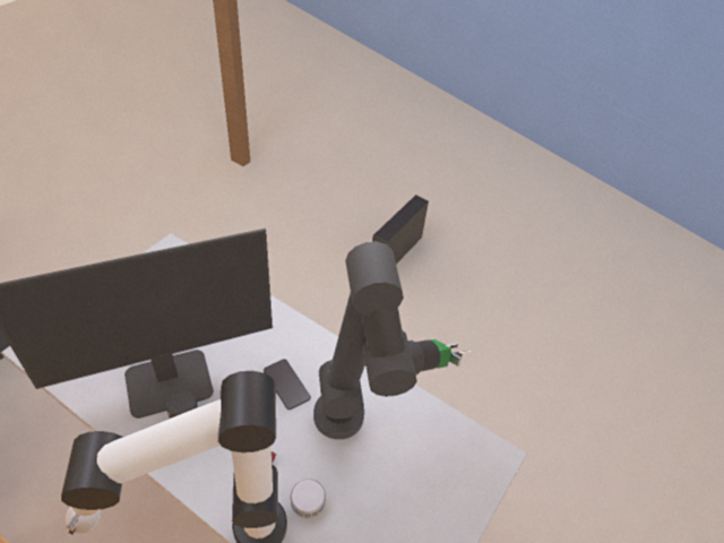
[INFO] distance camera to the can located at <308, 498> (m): 1.45
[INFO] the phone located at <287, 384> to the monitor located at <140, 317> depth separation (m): 0.24
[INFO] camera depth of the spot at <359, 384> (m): 1.51
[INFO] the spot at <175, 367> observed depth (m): 1.67
